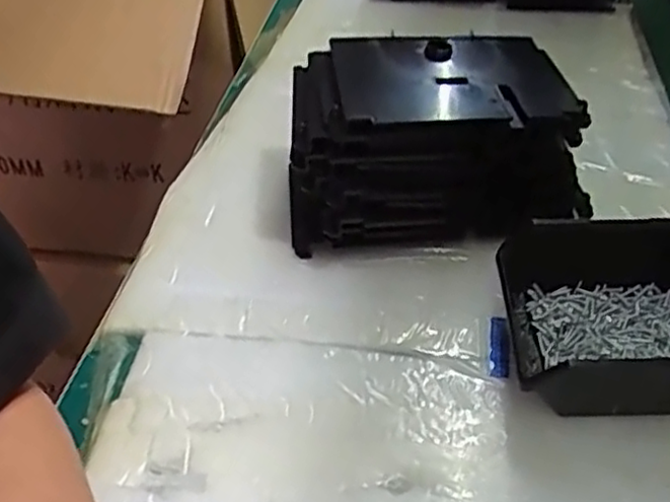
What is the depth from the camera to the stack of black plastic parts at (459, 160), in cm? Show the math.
Edge pixels: (292, 122), (590, 122)
Actual size parallel to the image plane: about 22.7 cm
Apparent size = 590 - 292 = 298 px
Focal length: about 730 px
Distance from the camera = focal length * actual size / apparent size = 730 * 22.7 / 298 = 55.6 cm
